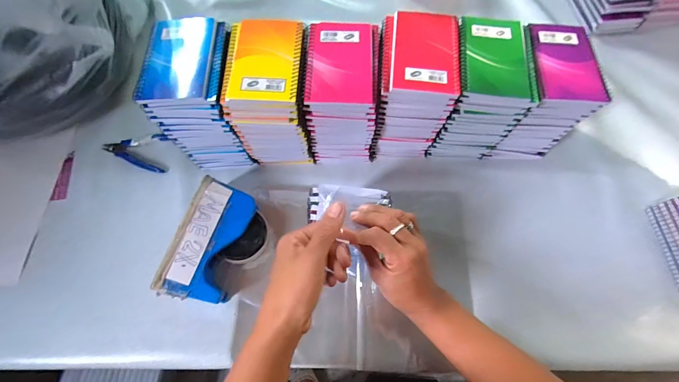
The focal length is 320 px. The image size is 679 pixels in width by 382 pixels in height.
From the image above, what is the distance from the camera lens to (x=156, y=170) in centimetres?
52.1

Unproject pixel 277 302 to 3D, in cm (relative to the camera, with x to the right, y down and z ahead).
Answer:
(-5.1, 9.2, 26.0)

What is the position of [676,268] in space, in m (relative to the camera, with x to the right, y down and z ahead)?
(0.482, 0.111, 0.452)

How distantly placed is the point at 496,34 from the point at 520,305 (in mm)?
388

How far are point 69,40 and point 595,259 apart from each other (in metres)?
0.80

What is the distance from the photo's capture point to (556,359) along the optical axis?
446 millimetres

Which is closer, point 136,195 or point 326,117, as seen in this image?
point 326,117

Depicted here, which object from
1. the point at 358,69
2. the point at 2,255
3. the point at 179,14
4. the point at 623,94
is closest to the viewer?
the point at 358,69

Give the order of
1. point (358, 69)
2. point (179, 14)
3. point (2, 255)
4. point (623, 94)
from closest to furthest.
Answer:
point (358, 69), point (2, 255), point (623, 94), point (179, 14)

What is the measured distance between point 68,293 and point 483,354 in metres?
0.54

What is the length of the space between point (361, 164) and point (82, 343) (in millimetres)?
463

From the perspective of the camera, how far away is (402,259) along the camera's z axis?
11.98 inches

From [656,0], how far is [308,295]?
2.746ft

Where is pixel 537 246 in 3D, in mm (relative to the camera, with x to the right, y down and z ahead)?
(313, 88, 499)

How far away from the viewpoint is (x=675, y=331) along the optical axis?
431mm

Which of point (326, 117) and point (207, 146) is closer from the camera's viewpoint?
point (326, 117)

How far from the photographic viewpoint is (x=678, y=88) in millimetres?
602

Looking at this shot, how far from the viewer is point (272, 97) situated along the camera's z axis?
1.204 feet

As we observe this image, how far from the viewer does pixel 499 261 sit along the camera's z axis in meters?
0.49

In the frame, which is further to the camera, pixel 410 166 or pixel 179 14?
pixel 179 14

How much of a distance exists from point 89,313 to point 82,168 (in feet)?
0.76

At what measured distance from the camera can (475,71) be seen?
1.284 ft

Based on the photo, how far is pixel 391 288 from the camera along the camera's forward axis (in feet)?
1.07
